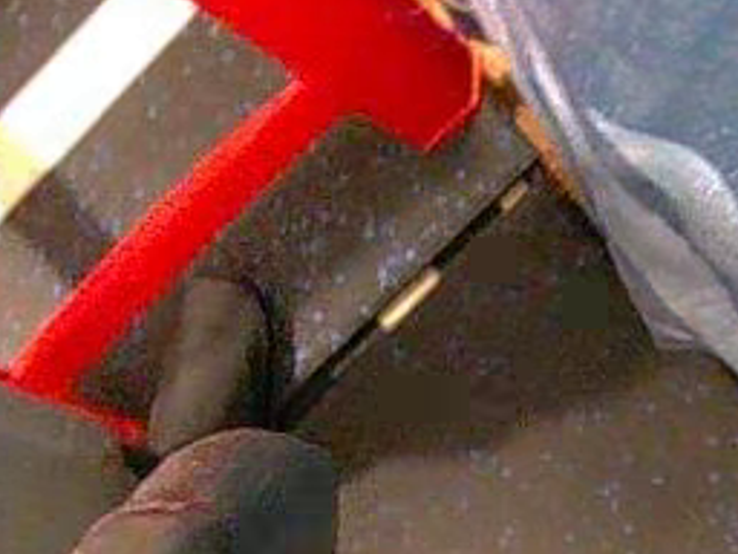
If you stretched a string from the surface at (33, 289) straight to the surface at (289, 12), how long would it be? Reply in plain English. Roughly 311 mm in a straight line.
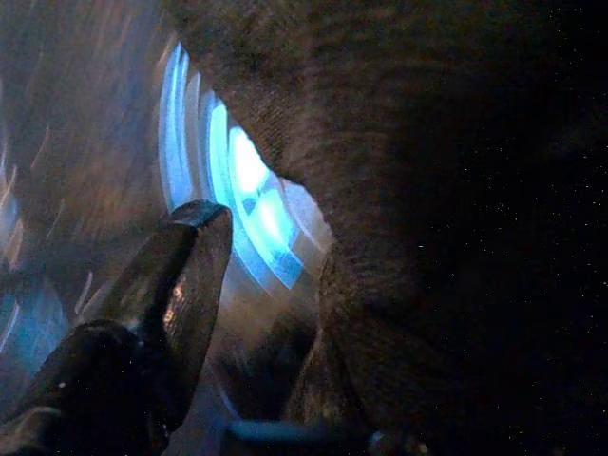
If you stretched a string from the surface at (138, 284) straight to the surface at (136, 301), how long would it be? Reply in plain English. Roughly 3 mm in a straight line.
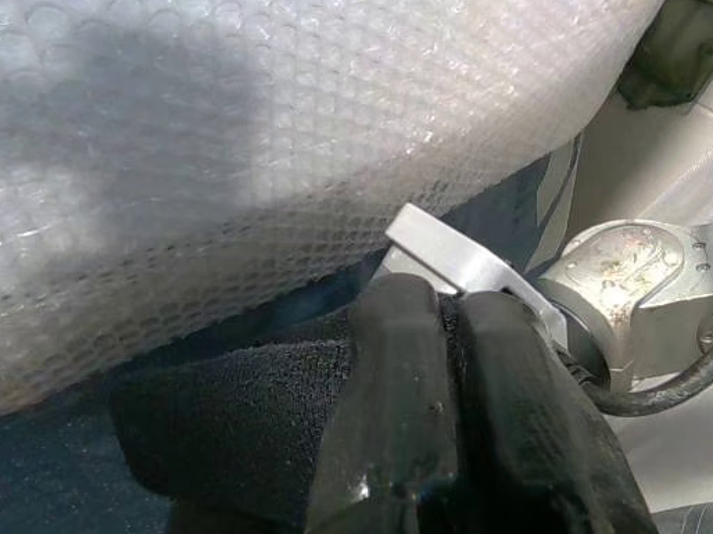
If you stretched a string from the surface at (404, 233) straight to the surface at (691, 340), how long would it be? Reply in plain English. Roughly 111 mm in a straight line.
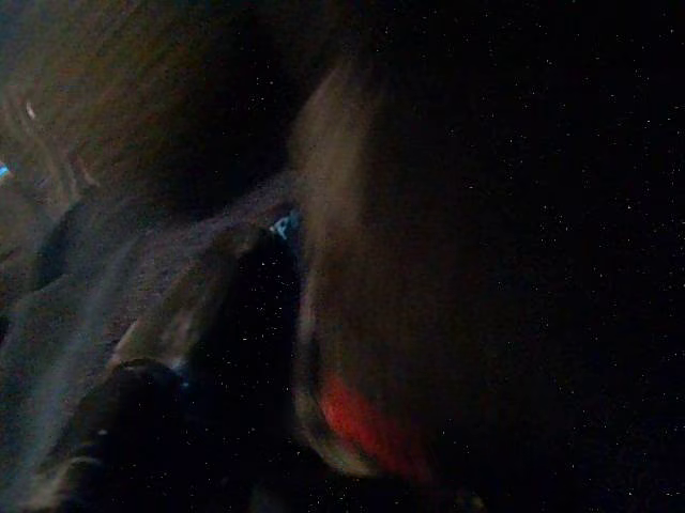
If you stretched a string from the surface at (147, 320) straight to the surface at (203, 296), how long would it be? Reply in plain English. Roughly 8 mm in a straight line.
